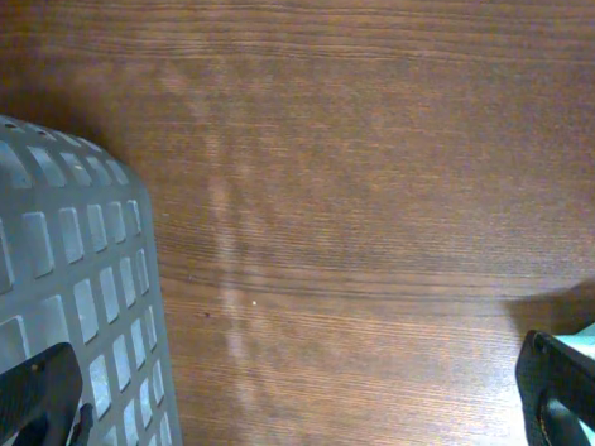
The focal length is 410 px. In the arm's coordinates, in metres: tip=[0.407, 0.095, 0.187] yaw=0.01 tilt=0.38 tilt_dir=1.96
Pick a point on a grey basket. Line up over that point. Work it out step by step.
Grey basket: at (10, 255)
Going straight down, the gripper lands at: (328, 239)
Gap right in the image ≈ -0.104 m
Gap up in the image ≈ 0.015 m (measured in the arm's xy plane; from this camera angle, the point appears below the landing spot)
Image right, in the arm's axes = (cos(yaw), sin(yaw)) = (cos(0.01), sin(0.01)) = (1.000, 0.010)
Image up, in the arm's axes = (-sin(yaw), cos(yaw)) = (-0.010, 1.000)
Move = gap right · image right + gap up · image up = -0.104 · (1.000, 0.010) + 0.015 · (-0.010, 1.000) = (-0.104, 0.014) m
New position = tip + move = (0.407, 0.095) + (-0.104, 0.014) = (0.303, 0.109) m
Length of the move = √((-0.104)² + 0.014²) = 0.105 m
Already lined up (within 0.02 m)? 0.105 ≥ 0.02, so no
